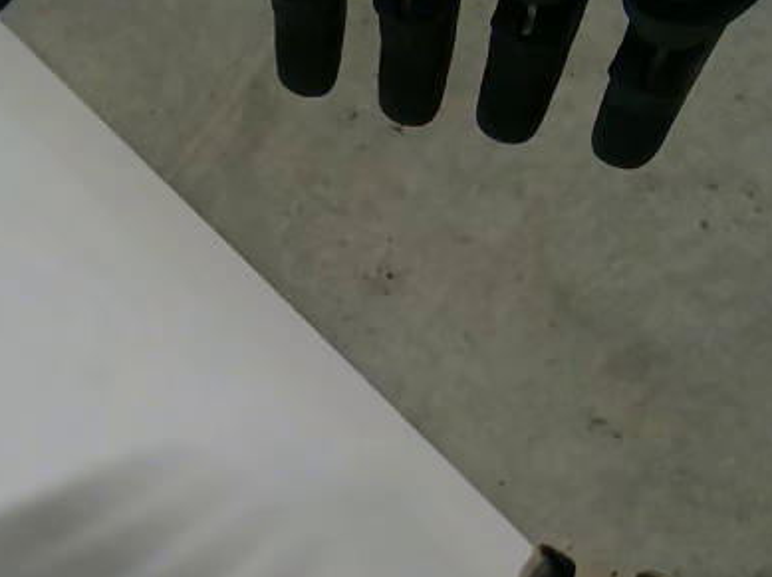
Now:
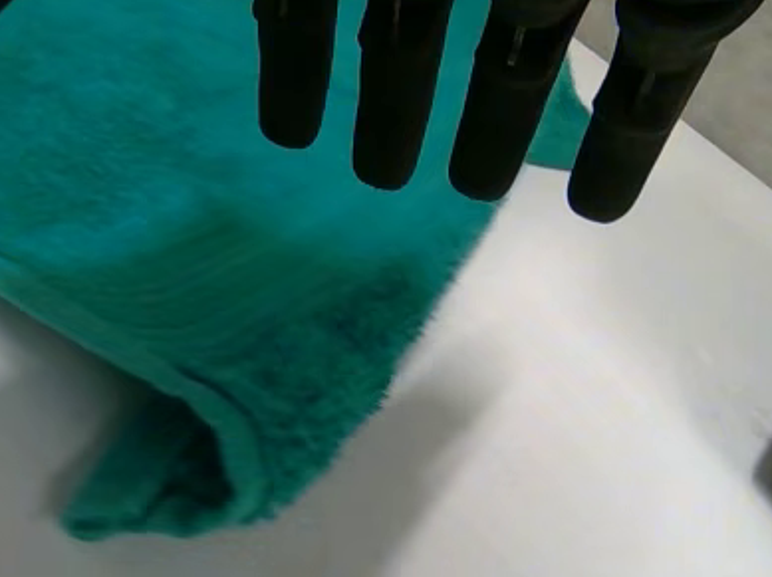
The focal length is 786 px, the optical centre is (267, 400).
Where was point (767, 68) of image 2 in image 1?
[460, 377]
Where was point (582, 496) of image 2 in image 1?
out of view
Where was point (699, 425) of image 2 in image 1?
out of view
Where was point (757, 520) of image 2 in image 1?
out of view
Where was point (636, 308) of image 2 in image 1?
out of view
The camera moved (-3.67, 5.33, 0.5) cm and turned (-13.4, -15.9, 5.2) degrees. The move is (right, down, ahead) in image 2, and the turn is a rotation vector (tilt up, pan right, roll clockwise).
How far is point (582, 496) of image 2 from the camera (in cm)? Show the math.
Match in image 1: out of view, so can't triangulate
Estimated depth ≈ 21.0 cm
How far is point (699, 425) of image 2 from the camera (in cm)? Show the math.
Match in image 1: out of view, so can't triangulate
Estimated depth ≈ 26.6 cm
